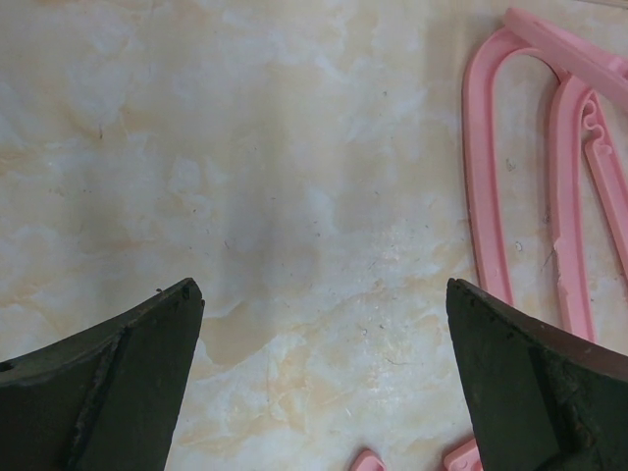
Query: Judging from the image, how far is the surface at 325,431 from the surface at 235,380? No need to be exact.
Result: 6 cm
Query: Camera distance of the surface at 440,397?
A) 23 cm
B) 38 cm
C) 103 cm
D) 63 cm
Result: A) 23 cm
Query: What's nearer the camera in this picture, the surface at 228,55 or the surface at 196,321?
A) the surface at 196,321
B) the surface at 228,55
Result: A) the surface at 196,321
Query: I want the depth gap: how far behind the surface at 99,227 is the surface at 494,260?
A) 4 cm
B) 7 cm
Result: A) 4 cm
Query: please estimate depth for the surface at 325,431
A) 11 cm
B) 22 cm
Result: B) 22 cm
Query: How far is the surface at 235,380 from me, looking through this camera?
A) 13 cm
B) 21 cm
Result: B) 21 cm
Query: I want to know how far the surface at 99,227 is from the surface at 494,260.
A) 20 cm
B) 10 cm
Result: A) 20 cm
